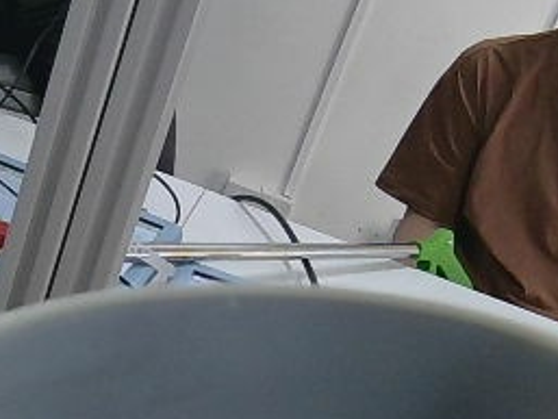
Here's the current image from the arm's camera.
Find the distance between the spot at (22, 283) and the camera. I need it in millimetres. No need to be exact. Depth: 532mm.
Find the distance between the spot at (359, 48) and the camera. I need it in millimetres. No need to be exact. Depth: 2433mm.
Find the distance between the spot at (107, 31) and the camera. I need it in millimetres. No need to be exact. Depth: 487mm.
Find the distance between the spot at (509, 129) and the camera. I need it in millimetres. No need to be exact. Depth: 1550mm.
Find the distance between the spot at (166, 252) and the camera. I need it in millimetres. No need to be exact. Depth: 927mm.
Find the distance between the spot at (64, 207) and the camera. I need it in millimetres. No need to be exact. Depth: 517mm.
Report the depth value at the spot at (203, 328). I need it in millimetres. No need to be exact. The camera is 142mm from the spot at (203, 328).
